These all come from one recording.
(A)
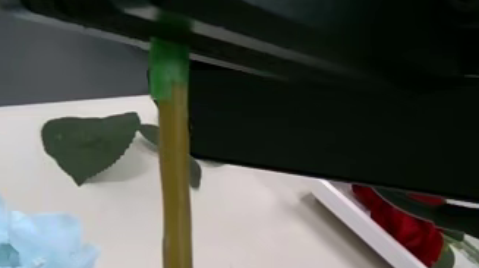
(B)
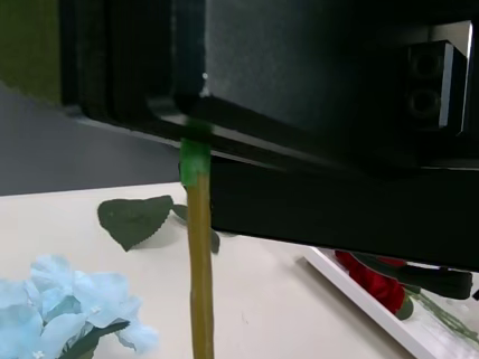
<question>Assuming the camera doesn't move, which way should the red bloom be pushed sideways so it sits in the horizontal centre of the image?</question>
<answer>left</answer>
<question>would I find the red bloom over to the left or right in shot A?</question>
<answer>right</answer>
